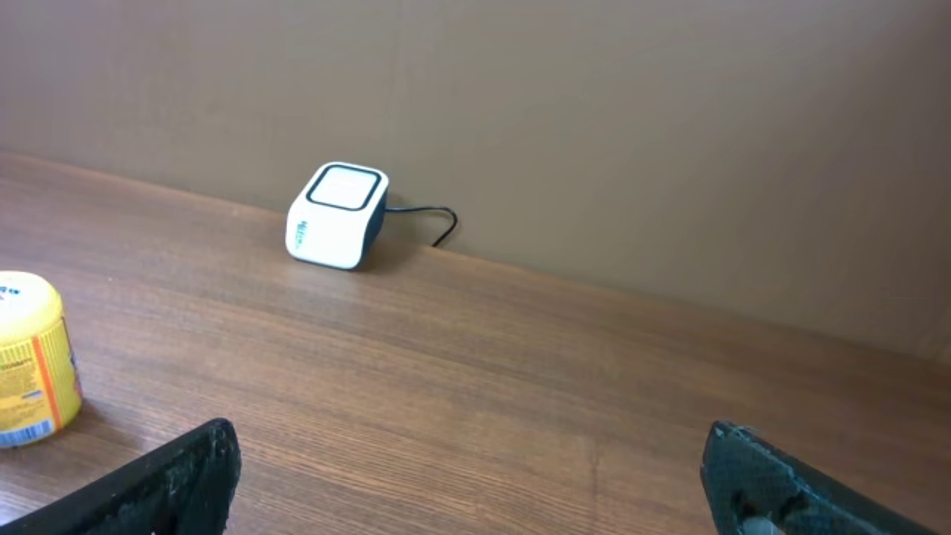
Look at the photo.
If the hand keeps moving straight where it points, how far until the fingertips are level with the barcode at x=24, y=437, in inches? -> approximately 5.4 in
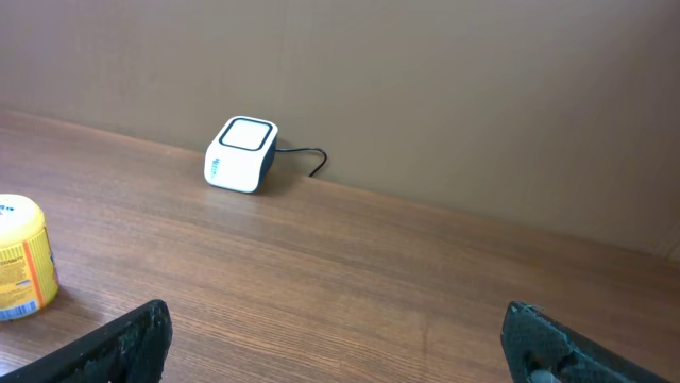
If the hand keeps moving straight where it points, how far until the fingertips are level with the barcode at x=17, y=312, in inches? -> approximately 5.4 in
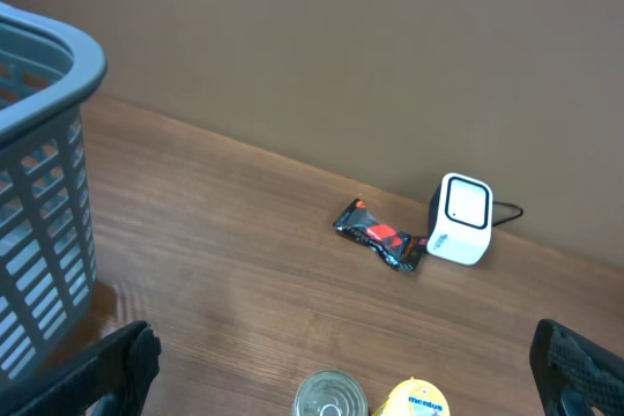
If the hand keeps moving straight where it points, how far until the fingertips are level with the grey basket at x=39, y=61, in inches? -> approximately 9.0 in
